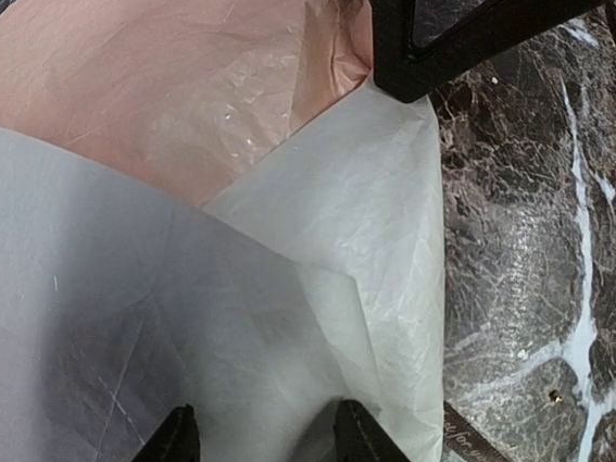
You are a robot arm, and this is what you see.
Relative move from jaws to the brown printed ribbon at 465,440 (centimetres)? Use signs: + is right and down and forward. -> (6.1, 0.9, -0.8)
How much further along its pointing direction must the tool tip go to reach the level of the beige paper at 171,71 (centimetres)? -> 9.3
Which way should the end effector shift to line up with the beige paper at 171,71, left or right? -> left
